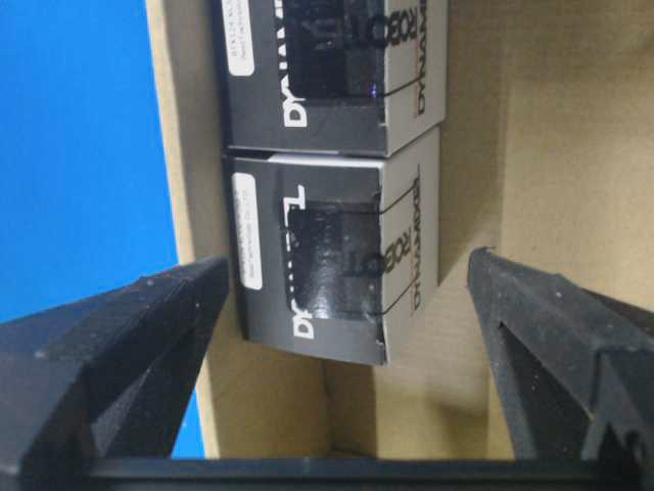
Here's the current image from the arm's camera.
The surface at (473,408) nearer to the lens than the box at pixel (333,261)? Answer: no
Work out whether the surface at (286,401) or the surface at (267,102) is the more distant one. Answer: the surface at (286,401)
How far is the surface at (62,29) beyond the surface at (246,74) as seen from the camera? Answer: 0.082 metres
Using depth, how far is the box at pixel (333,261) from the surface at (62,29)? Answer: 0.155 metres
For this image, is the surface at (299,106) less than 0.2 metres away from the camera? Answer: yes
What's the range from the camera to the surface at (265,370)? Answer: 0.223 metres
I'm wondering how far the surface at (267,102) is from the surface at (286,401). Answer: 0.113 metres
